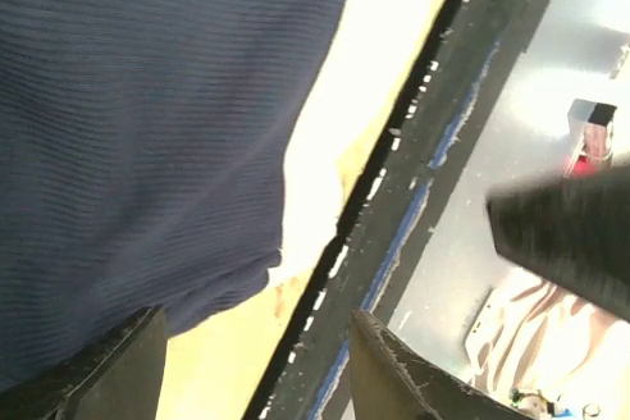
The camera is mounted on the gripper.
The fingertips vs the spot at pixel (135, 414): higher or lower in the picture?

higher

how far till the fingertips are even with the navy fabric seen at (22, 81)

0.019 m

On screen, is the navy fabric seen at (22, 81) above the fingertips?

yes

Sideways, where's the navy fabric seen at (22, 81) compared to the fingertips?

0.047 m left

